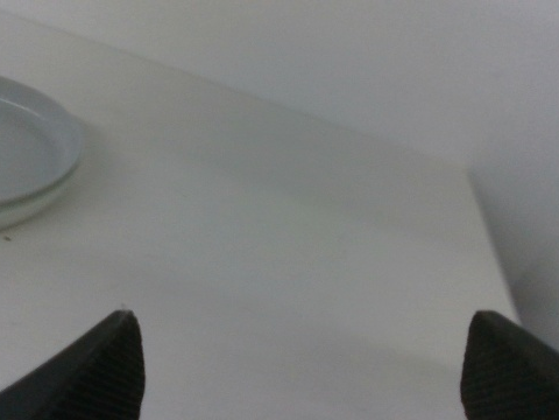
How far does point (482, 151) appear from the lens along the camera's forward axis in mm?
637

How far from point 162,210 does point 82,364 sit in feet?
1.01

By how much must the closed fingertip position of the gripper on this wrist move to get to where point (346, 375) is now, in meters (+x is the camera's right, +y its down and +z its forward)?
(0.035, 0.070, 0.208)

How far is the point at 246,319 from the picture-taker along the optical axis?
1.104 ft

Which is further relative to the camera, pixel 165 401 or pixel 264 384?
pixel 264 384

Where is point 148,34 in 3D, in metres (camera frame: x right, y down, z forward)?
(-0.148, -0.198, 0.595)

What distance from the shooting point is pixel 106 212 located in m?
0.37

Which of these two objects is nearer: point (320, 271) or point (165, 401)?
point (165, 401)

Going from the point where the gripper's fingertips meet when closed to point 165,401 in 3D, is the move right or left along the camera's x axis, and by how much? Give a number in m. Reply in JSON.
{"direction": "left", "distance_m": 0.065}

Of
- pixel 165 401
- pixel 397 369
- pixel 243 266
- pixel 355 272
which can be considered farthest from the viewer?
pixel 355 272

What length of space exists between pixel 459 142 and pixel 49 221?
1.555ft

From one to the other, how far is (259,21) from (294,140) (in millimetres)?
140

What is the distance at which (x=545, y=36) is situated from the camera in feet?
1.83

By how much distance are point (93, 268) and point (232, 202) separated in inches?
5.30

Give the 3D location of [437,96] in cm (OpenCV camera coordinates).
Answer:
(18.1, -13.0, 60.6)

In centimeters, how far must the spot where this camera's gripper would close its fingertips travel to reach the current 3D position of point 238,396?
18.8

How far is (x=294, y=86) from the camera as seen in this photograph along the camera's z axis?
0.61m

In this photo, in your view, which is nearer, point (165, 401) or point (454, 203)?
point (165, 401)

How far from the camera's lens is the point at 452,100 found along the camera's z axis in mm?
608

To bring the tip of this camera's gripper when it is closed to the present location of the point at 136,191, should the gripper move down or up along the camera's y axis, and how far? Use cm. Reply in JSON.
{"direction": "up", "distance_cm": 4.5}

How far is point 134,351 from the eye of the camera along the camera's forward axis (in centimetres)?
10.9

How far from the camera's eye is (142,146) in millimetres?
450

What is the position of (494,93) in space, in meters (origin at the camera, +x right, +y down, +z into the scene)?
(0.242, -0.131, 0.598)

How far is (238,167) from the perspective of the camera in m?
0.48

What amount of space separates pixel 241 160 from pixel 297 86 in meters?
0.17

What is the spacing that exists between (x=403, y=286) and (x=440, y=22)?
0.999ft

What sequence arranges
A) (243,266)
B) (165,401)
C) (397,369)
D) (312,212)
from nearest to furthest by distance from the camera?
(165,401) → (397,369) → (243,266) → (312,212)
